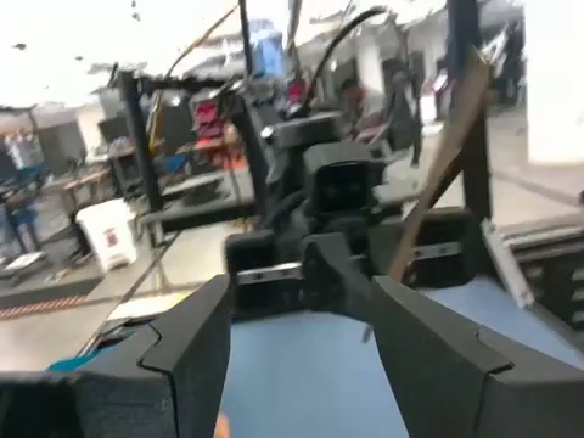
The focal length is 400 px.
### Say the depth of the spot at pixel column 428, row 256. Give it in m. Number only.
0.33

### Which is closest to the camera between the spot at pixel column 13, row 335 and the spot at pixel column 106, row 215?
spot at pixel column 13, row 335

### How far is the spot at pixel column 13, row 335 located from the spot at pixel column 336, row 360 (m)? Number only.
3.08

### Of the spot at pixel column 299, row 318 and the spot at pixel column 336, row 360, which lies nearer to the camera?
spot at pixel column 336, row 360

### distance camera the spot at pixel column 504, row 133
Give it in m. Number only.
4.92

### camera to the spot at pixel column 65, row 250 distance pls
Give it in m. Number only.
4.24

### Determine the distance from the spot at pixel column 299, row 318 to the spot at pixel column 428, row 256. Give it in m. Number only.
0.42

